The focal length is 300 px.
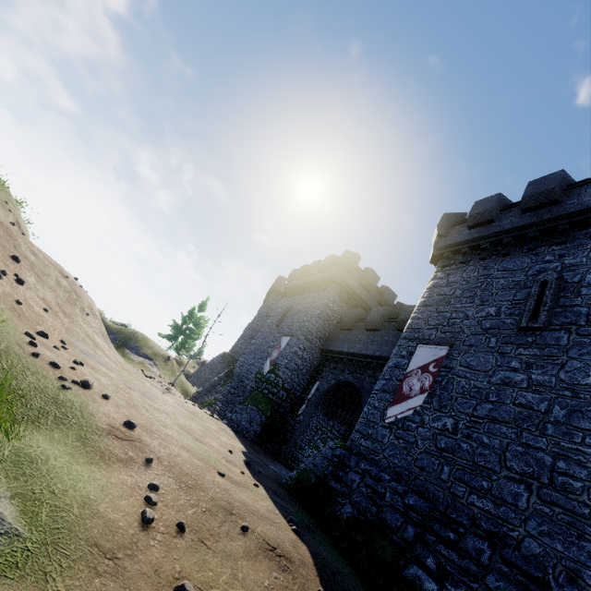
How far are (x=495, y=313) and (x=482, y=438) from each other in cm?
504

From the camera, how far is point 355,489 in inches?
408

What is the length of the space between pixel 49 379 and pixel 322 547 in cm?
766

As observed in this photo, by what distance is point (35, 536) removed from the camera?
3029 millimetres

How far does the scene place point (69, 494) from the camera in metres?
3.78

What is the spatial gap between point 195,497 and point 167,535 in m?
1.36

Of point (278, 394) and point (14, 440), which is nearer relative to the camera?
point (14, 440)

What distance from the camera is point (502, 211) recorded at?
14.9 meters

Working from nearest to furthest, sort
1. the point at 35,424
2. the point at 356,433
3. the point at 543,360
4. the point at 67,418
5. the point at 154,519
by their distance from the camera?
1. the point at 154,519
2. the point at 35,424
3. the point at 67,418
4. the point at 543,360
5. the point at 356,433

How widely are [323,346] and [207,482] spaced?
18.5m

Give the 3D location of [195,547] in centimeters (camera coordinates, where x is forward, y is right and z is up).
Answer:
(445, -151, -379)

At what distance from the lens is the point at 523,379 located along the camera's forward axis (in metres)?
9.34

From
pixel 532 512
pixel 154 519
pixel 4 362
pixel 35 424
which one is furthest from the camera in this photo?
pixel 532 512

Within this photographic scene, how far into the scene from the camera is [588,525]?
252 inches

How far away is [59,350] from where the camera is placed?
8.59m

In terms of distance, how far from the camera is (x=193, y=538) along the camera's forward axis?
15.0 ft

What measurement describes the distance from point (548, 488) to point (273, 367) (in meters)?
18.1

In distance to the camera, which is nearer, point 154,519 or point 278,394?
point 154,519

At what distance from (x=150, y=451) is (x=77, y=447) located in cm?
152

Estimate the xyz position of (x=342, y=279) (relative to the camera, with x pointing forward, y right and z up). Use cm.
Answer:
(2556, 403, 140)

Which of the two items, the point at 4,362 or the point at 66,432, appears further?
the point at 4,362

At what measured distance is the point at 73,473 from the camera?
4234 mm

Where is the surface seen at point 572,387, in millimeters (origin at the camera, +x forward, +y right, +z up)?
(8266, 7762, -2570)
